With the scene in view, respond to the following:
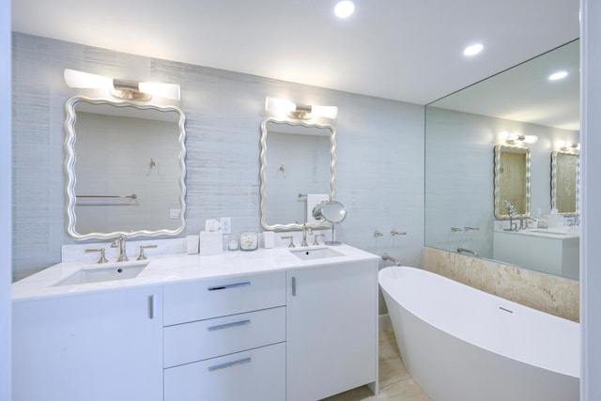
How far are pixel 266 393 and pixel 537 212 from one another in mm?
2609

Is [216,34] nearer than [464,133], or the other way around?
[216,34]

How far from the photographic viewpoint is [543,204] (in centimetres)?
204

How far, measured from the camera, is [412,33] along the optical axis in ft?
4.91

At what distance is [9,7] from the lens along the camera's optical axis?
14.3 inches

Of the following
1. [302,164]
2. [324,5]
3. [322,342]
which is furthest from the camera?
[302,164]

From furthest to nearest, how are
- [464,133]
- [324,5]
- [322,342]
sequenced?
[464,133], [322,342], [324,5]

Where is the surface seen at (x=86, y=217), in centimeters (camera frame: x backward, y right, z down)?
(-159, -144, 11)

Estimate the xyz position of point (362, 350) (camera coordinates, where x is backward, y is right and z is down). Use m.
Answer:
(-1.63, 0.43, 1.04)

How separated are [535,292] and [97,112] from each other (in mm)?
3457

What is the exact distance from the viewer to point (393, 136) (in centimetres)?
253

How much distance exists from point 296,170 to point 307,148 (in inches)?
9.2

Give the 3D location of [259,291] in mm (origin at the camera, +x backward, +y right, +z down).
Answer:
(-1398, -243, 541)

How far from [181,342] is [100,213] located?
3.47ft

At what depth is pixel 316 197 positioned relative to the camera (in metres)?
2.18

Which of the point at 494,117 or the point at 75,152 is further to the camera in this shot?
the point at 494,117

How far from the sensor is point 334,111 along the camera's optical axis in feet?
7.01

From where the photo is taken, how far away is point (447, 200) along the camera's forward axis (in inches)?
103

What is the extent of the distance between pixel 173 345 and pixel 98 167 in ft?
4.16

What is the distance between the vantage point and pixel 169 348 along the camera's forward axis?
48.6 inches

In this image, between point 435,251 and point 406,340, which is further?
point 435,251

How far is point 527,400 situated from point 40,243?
287 cm

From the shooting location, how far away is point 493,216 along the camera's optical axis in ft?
7.82
